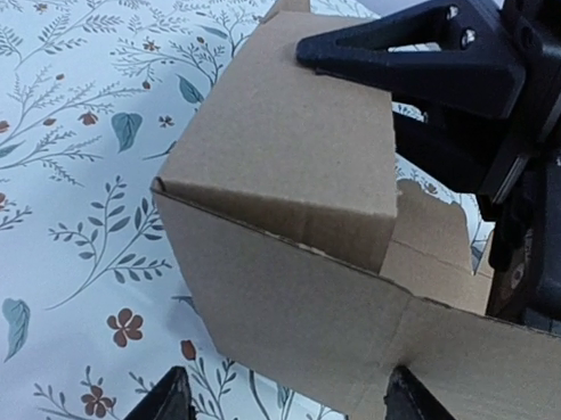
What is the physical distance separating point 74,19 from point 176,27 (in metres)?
0.089

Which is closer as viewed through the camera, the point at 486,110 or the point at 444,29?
the point at 486,110

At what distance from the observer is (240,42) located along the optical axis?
1.063ft

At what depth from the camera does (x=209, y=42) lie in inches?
12.05

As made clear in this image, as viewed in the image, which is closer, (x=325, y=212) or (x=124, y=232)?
(x=325, y=212)

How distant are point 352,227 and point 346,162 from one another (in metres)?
0.019

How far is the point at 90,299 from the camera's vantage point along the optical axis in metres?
0.156

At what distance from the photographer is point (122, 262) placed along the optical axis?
0.173 m

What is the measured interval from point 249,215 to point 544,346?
75 millimetres

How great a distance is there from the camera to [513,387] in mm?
83

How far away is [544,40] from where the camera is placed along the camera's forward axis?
3.49 inches

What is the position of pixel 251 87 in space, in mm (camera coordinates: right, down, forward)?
(-10, -41, 124)

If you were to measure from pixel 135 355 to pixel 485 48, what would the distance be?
0.180 m

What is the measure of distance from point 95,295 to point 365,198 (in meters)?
0.131

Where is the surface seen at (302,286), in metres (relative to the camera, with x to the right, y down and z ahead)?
(0.005, 0.018, 0.090)

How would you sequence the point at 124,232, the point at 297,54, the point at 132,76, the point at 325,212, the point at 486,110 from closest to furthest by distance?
the point at 325,212, the point at 486,110, the point at 297,54, the point at 124,232, the point at 132,76

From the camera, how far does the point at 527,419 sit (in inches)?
3.66

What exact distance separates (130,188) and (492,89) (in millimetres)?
176

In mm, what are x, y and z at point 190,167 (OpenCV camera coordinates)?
(-23, -11, 96)

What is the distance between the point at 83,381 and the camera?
135mm

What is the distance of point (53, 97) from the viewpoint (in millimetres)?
211

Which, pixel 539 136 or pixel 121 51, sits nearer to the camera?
pixel 539 136

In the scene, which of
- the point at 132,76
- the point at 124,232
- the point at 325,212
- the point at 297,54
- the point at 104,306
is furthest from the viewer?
the point at 132,76
